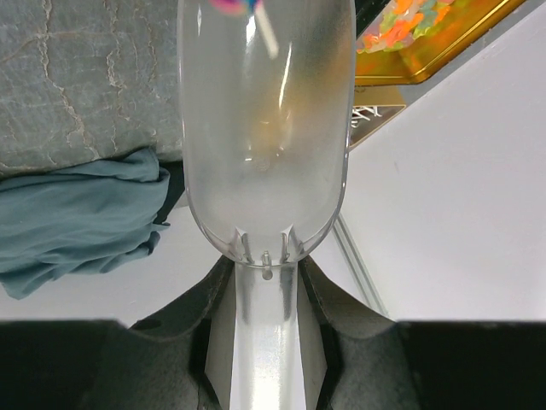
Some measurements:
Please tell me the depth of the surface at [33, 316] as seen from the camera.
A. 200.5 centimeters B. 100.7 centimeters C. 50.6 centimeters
C. 50.6 centimeters
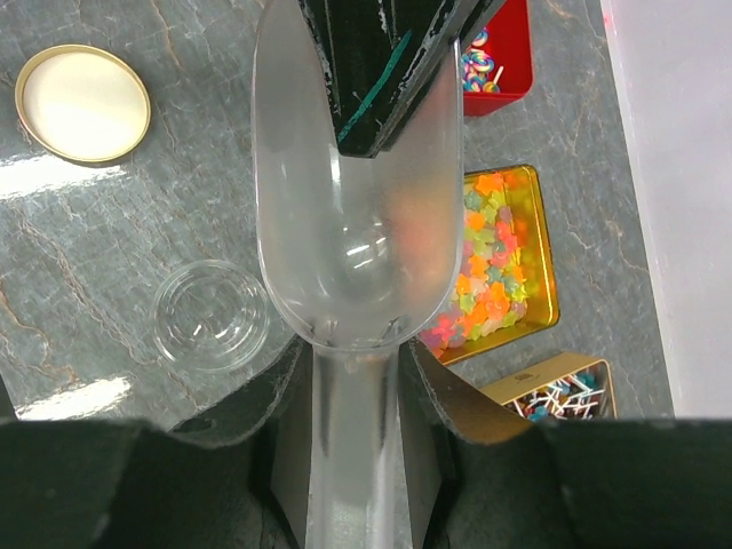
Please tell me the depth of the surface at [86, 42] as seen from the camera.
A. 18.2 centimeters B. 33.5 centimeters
B. 33.5 centimeters
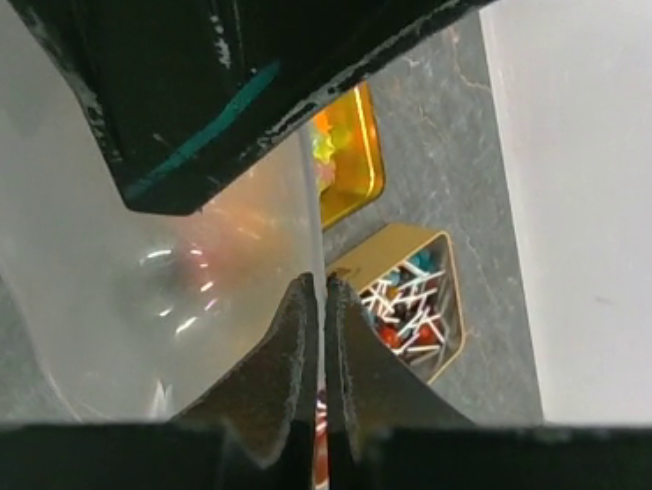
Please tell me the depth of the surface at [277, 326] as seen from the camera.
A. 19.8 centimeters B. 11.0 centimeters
B. 11.0 centimeters
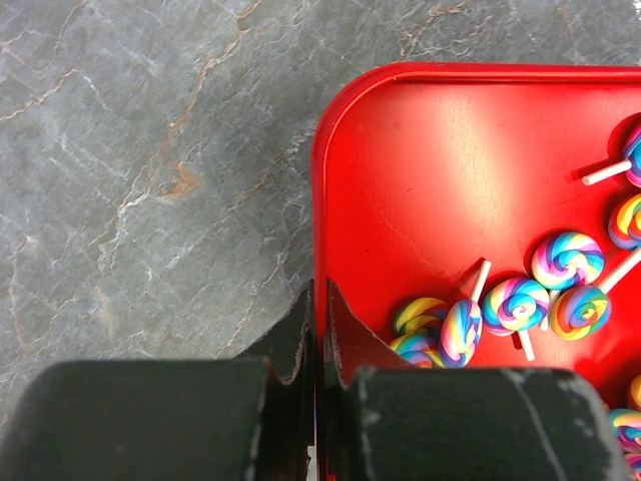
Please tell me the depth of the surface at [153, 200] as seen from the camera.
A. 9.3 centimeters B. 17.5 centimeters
B. 17.5 centimeters
